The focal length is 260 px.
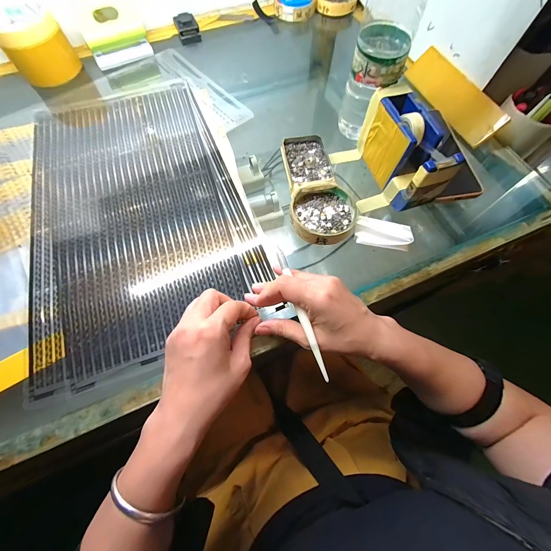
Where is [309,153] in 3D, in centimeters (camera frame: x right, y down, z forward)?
(5.0, -17.8, 38.0)

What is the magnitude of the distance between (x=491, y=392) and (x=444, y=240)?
0.35 metres

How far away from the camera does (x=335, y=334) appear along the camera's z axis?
0.25 meters

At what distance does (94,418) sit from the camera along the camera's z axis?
258mm

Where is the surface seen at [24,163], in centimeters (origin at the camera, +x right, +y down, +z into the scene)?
(-36.1, -16.2, 37.5)

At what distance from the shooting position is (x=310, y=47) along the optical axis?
68.5 cm

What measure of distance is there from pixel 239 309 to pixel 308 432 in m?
0.26

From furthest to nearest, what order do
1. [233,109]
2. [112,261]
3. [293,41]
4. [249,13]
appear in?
[293,41]
[249,13]
[233,109]
[112,261]

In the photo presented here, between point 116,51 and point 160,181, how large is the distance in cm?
30.9

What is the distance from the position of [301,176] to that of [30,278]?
0.36 meters

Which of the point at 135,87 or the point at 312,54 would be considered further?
the point at 312,54

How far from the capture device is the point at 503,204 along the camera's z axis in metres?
0.43

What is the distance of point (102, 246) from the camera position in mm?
320

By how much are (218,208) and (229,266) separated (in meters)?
0.09

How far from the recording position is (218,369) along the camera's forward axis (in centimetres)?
21.3

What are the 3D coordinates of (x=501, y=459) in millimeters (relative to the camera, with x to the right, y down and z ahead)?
(236, 192, 272)

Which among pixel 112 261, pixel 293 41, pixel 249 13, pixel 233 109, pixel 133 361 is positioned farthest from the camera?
pixel 293 41

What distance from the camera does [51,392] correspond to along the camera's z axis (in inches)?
10.36

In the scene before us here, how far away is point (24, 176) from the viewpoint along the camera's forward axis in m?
0.36

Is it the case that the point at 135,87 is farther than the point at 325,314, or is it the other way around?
the point at 135,87

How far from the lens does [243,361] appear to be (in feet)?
0.77

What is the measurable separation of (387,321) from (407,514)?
10.20 inches

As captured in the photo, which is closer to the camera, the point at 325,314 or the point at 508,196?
the point at 325,314
